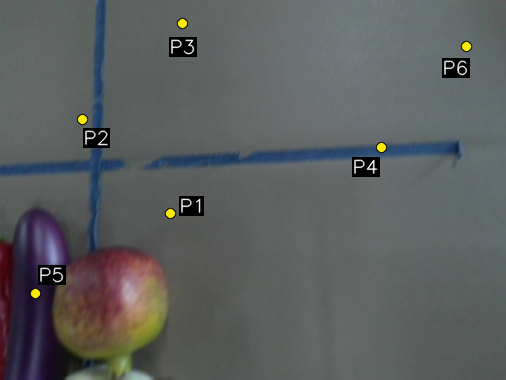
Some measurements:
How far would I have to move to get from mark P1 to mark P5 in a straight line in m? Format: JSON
{"result_m": 0.115}
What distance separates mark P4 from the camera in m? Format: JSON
{"result_m": 0.302}
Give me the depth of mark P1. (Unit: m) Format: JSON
{"result_m": 0.311}
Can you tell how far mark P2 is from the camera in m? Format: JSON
{"result_m": 0.333}
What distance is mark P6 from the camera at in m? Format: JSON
{"result_m": 0.309}
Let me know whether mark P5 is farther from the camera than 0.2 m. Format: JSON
{"result": true}
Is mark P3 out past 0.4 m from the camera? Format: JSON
{"result": false}
